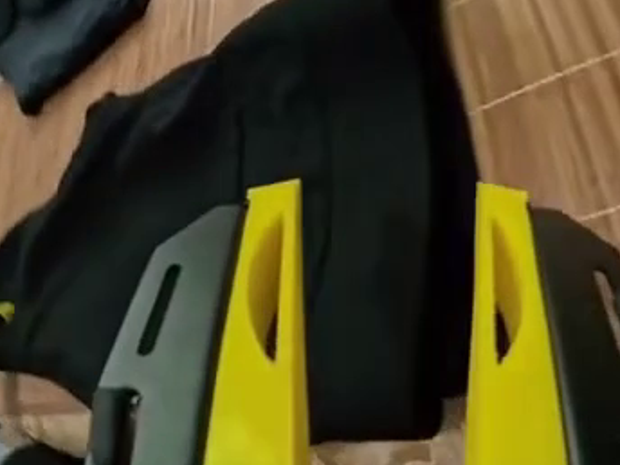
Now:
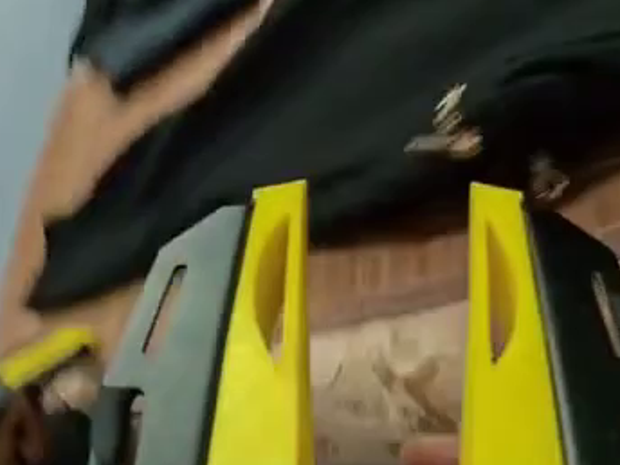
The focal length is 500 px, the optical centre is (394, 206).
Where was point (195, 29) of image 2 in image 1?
[89, 44]
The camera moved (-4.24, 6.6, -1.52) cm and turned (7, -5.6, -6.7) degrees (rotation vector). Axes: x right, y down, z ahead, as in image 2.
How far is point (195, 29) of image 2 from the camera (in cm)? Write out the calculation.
Match in image 1: (89, 44)
Lens distortion: too large to triangulate
Depth by eye ≈ 69.0 cm
